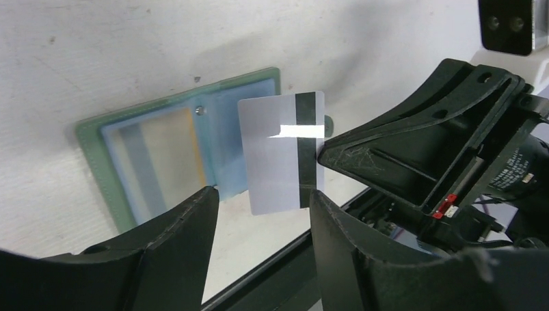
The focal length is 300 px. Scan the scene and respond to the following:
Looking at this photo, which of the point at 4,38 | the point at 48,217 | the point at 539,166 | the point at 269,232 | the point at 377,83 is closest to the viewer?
the point at 4,38

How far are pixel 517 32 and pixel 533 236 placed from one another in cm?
16.8

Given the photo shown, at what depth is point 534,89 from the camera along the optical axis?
182 mm

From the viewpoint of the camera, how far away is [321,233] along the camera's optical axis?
4.45 inches

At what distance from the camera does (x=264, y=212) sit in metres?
0.206

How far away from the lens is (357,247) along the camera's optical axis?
0.076m

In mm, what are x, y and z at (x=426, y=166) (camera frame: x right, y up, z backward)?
(105, -8, -203)

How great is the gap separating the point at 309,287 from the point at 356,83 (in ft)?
0.980

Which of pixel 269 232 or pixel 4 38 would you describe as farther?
pixel 269 232

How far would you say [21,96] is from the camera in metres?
0.154

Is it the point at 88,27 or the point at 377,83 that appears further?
the point at 377,83

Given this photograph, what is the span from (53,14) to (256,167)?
137mm

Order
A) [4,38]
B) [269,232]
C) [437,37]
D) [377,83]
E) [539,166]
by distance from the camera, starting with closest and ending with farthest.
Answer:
[4,38]
[539,166]
[269,232]
[377,83]
[437,37]

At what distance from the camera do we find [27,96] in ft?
0.509

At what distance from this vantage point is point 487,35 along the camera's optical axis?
21.3 cm

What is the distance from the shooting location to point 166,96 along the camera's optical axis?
204mm

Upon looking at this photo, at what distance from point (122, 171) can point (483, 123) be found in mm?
236

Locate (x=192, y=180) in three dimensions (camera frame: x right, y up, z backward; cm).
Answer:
(-6.6, -2.0, -23.8)

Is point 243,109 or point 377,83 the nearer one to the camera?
point 243,109

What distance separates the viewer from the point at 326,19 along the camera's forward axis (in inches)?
10.88

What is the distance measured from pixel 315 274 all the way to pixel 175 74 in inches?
13.84

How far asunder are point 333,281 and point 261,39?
0.199 meters

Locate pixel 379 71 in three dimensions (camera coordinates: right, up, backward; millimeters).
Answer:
(127, 102, -362)
